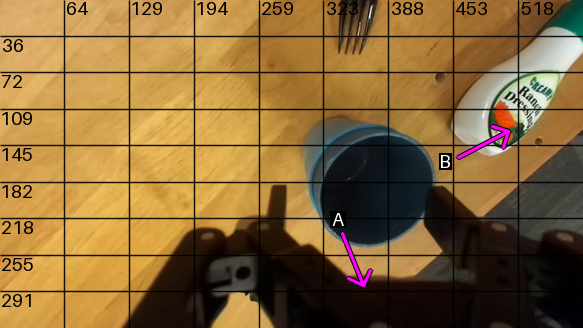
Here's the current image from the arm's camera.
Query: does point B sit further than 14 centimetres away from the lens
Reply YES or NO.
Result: YES
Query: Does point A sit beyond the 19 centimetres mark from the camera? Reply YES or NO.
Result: NO
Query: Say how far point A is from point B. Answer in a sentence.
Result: The straight-line distance between point A and point B is 25.8 centimetres.
